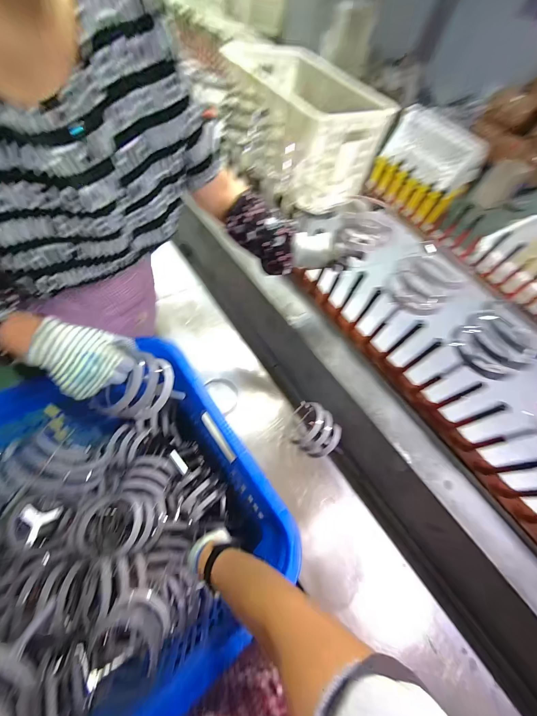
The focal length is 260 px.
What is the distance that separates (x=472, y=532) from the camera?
50.5 centimetres

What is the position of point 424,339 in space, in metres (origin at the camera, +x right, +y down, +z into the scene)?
(0.316, -0.038, 0.537)

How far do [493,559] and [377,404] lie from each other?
336mm

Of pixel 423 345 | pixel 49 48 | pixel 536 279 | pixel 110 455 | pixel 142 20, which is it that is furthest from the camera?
pixel 536 279

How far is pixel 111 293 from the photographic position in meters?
0.51

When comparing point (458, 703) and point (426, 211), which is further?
point (426, 211)

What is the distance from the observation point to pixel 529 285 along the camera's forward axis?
92.7 cm

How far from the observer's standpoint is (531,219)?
5.172 feet

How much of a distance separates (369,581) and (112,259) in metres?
0.81

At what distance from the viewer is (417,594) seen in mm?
592

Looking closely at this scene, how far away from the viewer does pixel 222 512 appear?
2.231 ft

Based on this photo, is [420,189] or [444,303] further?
[420,189]

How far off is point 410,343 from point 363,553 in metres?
0.49

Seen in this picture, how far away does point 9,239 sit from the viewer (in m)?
0.30

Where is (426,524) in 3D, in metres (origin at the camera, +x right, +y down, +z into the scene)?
(0.349, 0.369, 0.586)

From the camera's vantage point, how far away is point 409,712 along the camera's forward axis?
0.17 meters

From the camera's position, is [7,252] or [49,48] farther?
[7,252]

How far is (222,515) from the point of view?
0.68 m

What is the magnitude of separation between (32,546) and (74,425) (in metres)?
0.26

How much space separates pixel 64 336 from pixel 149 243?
209 millimetres

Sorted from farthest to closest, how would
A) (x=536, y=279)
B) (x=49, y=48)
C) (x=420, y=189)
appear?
(x=420, y=189), (x=536, y=279), (x=49, y=48)

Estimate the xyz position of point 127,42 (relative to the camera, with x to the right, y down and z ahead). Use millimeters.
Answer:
(-164, -367, 308)

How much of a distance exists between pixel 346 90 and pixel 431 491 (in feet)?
4.74
